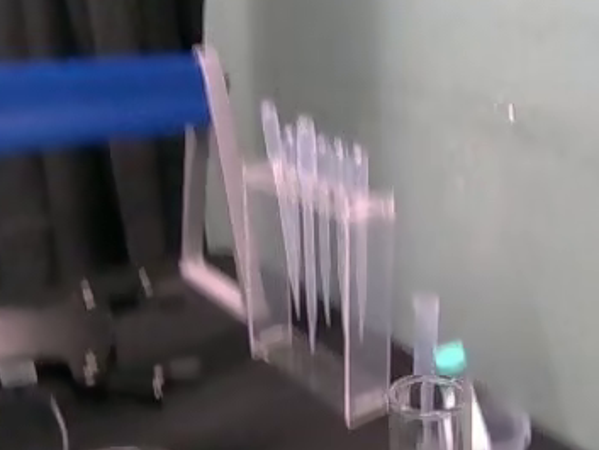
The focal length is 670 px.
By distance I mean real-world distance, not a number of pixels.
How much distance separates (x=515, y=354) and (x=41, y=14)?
0.839 m

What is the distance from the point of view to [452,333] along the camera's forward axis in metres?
1.025

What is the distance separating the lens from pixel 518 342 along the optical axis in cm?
90.5

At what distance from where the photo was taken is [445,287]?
1.014m

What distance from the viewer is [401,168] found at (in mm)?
1036

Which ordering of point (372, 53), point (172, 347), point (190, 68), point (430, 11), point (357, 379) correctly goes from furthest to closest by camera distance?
1. point (372, 53)
2. point (430, 11)
3. point (190, 68)
4. point (172, 347)
5. point (357, 379)

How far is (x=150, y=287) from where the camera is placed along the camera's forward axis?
2.156 ft

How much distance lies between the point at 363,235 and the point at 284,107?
809 mm

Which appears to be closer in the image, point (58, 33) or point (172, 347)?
point (172, 347)

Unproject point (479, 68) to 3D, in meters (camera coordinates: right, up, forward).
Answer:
(0.232, 0.201, 0.846)

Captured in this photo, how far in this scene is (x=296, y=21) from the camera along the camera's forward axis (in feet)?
3.894

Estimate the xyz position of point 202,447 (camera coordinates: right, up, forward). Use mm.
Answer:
(-62, -146, 442)

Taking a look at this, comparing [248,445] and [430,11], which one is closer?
[248,445]

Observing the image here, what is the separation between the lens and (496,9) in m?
0.800

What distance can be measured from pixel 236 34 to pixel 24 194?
515mm

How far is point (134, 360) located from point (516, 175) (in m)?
0.531

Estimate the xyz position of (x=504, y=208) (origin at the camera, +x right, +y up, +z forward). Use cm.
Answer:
(27.4, 2.3, 86.6)

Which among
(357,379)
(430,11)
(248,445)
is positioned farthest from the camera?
(430,11)

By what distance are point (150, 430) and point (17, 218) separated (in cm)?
79.9

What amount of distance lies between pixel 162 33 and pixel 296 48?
28.8 cm

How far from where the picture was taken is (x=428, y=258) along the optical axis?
103.1cm

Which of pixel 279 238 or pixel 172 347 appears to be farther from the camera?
pixel 279 238

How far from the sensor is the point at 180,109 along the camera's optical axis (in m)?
0.718
